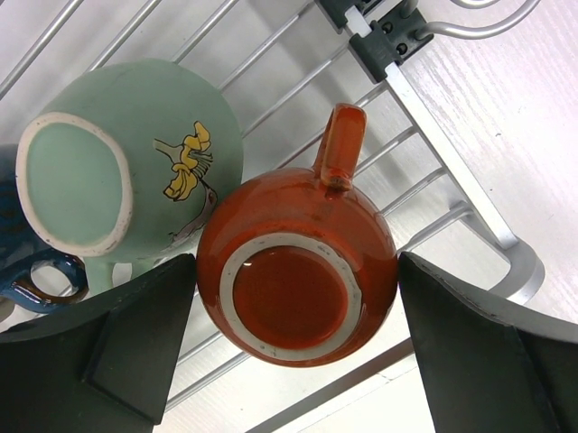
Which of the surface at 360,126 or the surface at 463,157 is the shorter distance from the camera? That's the surface at 360,126.
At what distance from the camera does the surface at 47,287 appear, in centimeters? 25.9 cm.
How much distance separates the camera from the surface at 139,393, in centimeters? 9.8 cm, roughly.
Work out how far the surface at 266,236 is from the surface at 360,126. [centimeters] Estimated: 4.6 cm.
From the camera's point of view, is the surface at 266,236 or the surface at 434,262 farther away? That would be the surface at 434,262.
